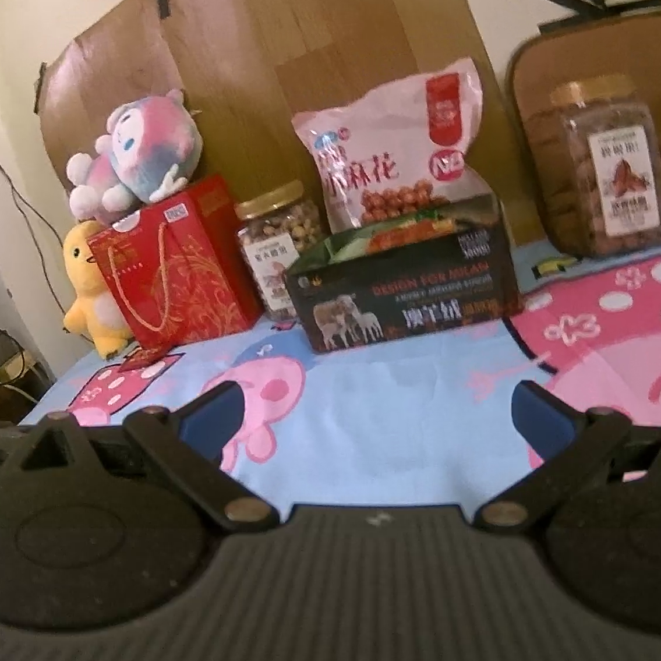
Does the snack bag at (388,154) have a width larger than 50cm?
No.
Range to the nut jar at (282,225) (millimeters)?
That's 485mm.
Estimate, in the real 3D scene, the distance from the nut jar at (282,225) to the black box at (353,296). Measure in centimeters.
~15.8cm
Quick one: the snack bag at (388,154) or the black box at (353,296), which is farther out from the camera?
I think the snack bag.
